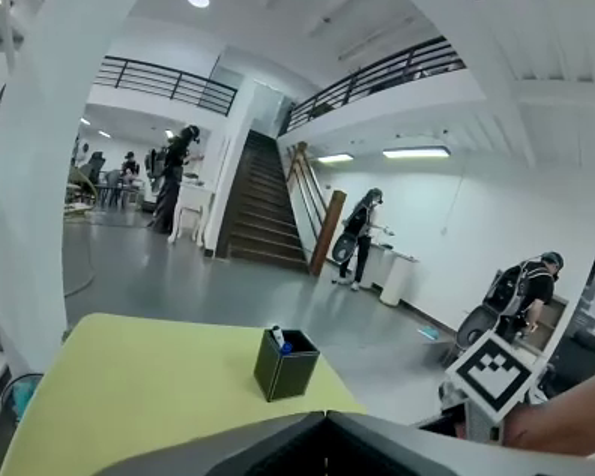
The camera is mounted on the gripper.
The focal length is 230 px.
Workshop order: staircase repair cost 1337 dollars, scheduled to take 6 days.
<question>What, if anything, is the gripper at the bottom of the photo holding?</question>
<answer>Nothing</answer>
<question>How far into the scene is the box at column 284, row 361, counting from the camera? Reply in plain English.</question>
<answer>I'd estimate 1.1 feet.</answer>
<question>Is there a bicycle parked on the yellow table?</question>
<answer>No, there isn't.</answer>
<question>The spot at pixel column 157, row 173 and the spot at pixel column 490, row 206: distance? Reply in plain English.</question>
<answer>I'd say 14.2 feet.</answer>
<question>Quick one: depth of the spot at pixel column 495, row 165? Reply in plain English.</question>
<answer>Estimated at 8.1 feet.</answer>
<question>From where the camera stands, is the spot at pixel column 388, row 197 or the spot at pixel column 157, row 173 closer? Reply in plain English.</question>
<answer>Pretty sure it's the spot at pixel column 157, row 173.</answer>
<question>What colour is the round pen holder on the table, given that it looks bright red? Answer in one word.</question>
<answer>Black</answer>
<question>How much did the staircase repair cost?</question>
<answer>1337 dollars</answer>
